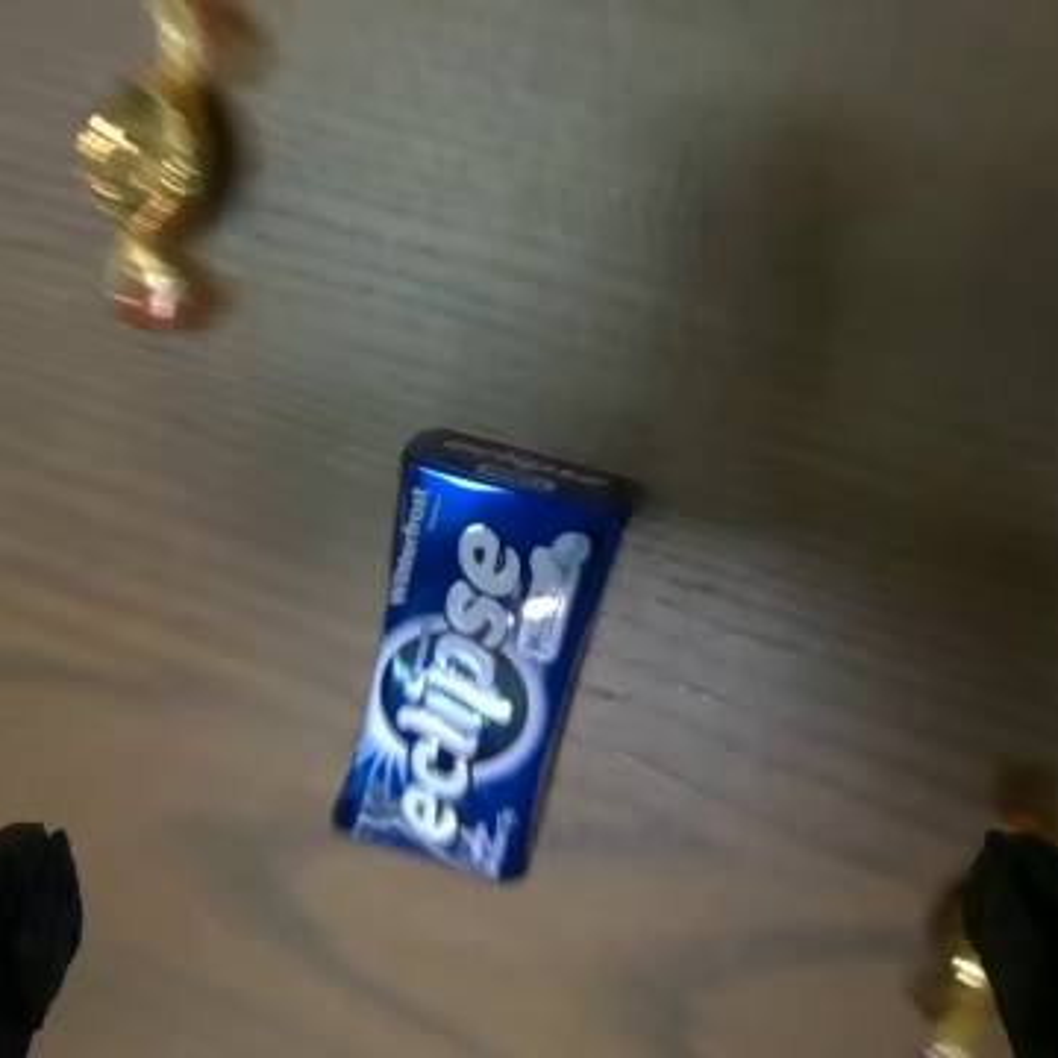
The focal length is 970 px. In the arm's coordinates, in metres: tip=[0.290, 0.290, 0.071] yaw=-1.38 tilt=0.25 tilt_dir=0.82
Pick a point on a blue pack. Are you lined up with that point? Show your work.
Blue pack: at (483, 697)
Spot straight below the gripper: (601, 600)
Offset right in the image ≈ -0.020 m
Offset up in the image ≈ -0.020 m
Image right, in the arm's axes = (cos(yaw), sin(yaw)) = (cos(-1.38), sin(-1.38)) = (0.190, -0.982)
Image up, in the arm's axes = (-sin(yaw), cos(yaw)) = (0.982, 0.190)
Move = offset right × image right + offset up × image up = -0.020 × (0.190, -0.982) + (-0.020) × (0.982, 0.190) = (-0.023, 0.016) m
New position = tip + move = (0.290, 0.290) + (-0.023, 0.016) = (0.267, 0.306) m
Length of the move = √((-0.023)² + 0.016²) = 0.028 m
Lined up (within 0.02 m)? 0.028 ≥ 0.02, so no
